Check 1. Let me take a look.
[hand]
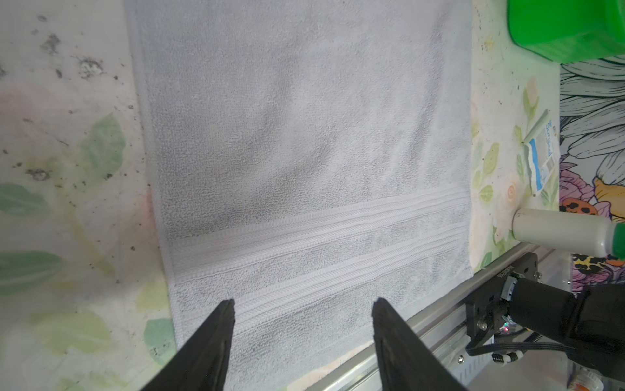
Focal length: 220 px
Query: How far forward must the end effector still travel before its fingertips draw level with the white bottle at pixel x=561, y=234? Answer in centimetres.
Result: 17.6 centimeters
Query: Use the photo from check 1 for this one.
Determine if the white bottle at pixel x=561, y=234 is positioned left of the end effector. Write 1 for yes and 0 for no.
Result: 0
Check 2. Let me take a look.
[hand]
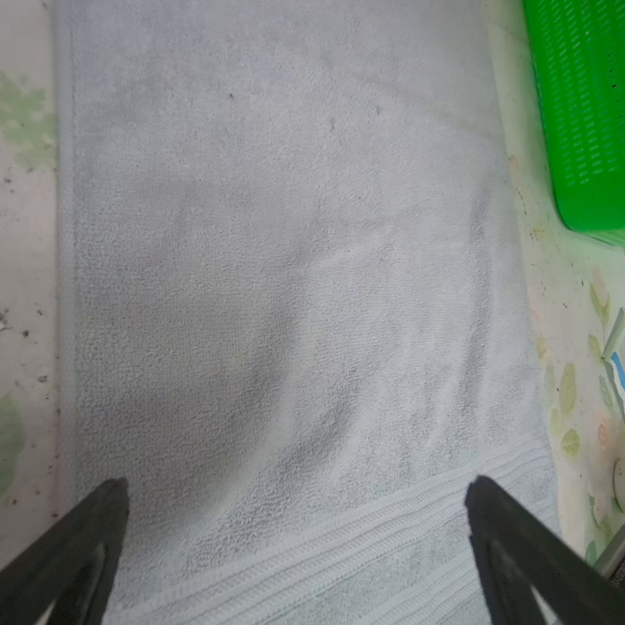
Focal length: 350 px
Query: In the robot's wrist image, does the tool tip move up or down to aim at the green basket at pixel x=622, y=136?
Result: Up
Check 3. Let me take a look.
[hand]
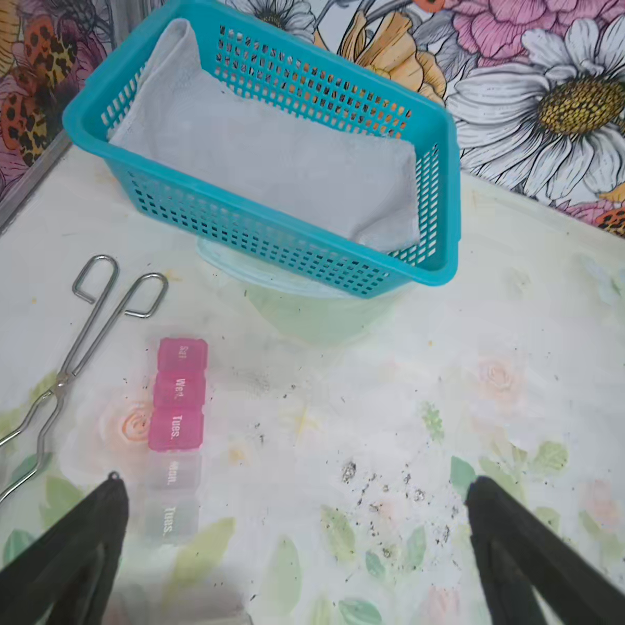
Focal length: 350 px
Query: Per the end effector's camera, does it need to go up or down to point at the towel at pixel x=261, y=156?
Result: Up
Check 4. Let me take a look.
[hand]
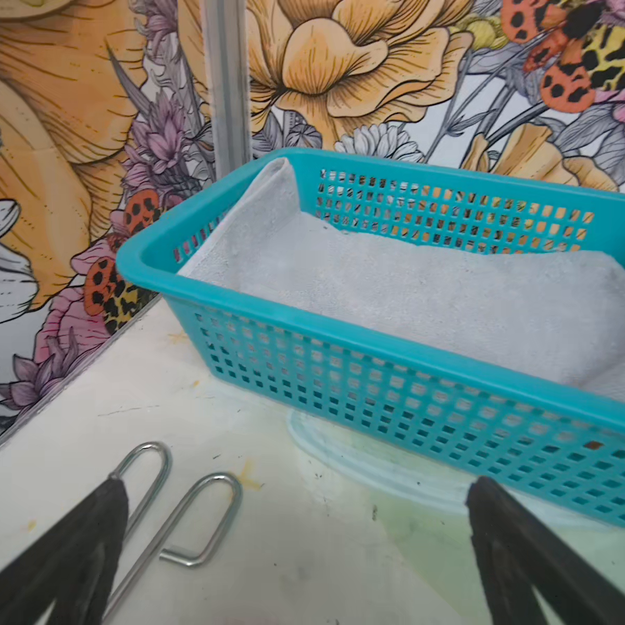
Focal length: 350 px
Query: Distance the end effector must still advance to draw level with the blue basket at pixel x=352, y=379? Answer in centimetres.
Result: 8.8 centimeters
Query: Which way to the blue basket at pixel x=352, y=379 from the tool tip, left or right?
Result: Right
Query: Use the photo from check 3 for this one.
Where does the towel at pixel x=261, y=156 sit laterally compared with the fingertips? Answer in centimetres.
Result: Left 3.7 centimeters
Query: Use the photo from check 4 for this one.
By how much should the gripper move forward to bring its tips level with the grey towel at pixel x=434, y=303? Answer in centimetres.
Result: 17.8 centimeters
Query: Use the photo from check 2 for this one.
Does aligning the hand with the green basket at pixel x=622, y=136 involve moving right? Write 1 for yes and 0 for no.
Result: 1
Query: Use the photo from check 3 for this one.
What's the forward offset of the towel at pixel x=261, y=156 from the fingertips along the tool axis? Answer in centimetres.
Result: 35.9 centimeters
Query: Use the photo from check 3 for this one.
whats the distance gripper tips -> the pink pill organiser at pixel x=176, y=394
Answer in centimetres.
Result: 21.4 centimeters
